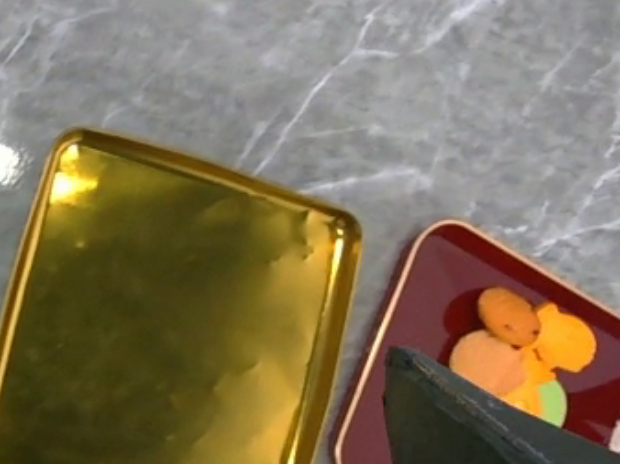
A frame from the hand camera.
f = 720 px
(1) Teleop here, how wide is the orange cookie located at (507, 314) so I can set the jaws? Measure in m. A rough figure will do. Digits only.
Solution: 0.04
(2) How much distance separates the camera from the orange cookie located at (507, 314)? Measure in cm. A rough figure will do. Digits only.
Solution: 42
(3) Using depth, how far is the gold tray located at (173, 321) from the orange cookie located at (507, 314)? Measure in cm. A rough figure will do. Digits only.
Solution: 20
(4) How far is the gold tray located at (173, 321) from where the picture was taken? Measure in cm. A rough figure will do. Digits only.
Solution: 37
